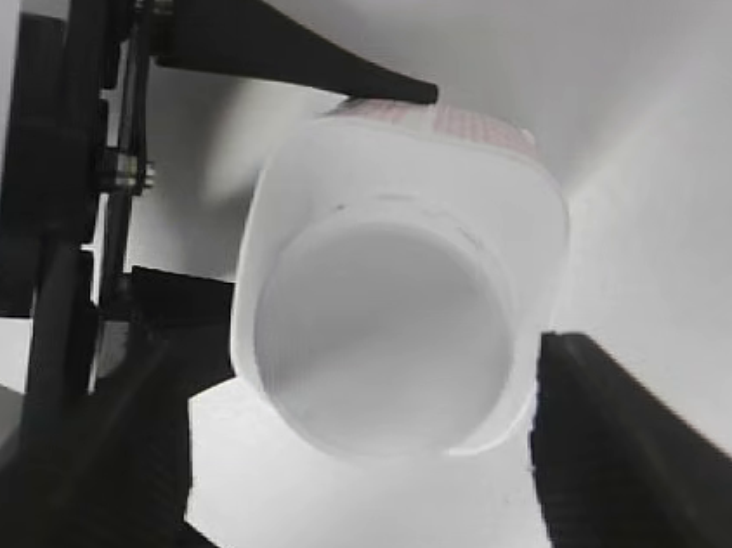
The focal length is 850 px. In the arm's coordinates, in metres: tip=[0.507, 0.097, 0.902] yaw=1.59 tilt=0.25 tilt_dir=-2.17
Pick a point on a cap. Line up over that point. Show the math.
Cap: pixel (392, 333)
Going straight down, the gripper lands at: (367, 391)
Error right in the image ≈ 0.003 m
Error up in the image ≈ 0.008 m
Image right, in the arm's axes = (cos(yaw), sin(yaw)) = (cos(1.59), sin(1.59)) = (-0.019, 1.000)
Image up, in the arm's axes = (-sin(yaw), cos(yaw)) = (-1.000, -0.019)
Move = error right × image right + error up × image up = 0.003 × (-0.019, 1.000) + 0.008 × (-1.000, -0.019) = (-0.008, 0.003) m
New position = tip + move = (0.507, 0.097) + (-0.008, 0.003) = (0.499, 0.100) m
Distance to move = √((-0.008)² + 0.003²) = 0.009 m
Lined up before the move (within 0.02 m)? 0.009 < 0.02, so yes
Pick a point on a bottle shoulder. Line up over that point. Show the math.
Bottle shoulder: pixel (505, 202)
Going straight down, the gripper lands at: (367, 391)
Error right in the image ≈ 0.018 m
Error up in the image ≈ 0.021 m
Image right, in the arm's axes = (cos(yaw), sin(yaw)) = (cos(1.59), sin(1.59)) = (-0.019, 1.000)
Image up, in the arm's axes = (-sin(yaw), cos(yaw)) = (-1.000, -0.019)
Move = error right × image right + error up × image up = 0.018 × (-0.019, 1.000) + 0.021 × (-1.000, -0.019) = (-0.021, 0.018) m
New position = tip + move = (0.507, 0.097) + (-0.021, 0.018) = (0.486, 0.115) m
Distance to move = √((-0.021)² + 0.018²) = 0.028 m
Lined up before the move (within 0.02 m)? 0.028 ≥ 0.02, so no
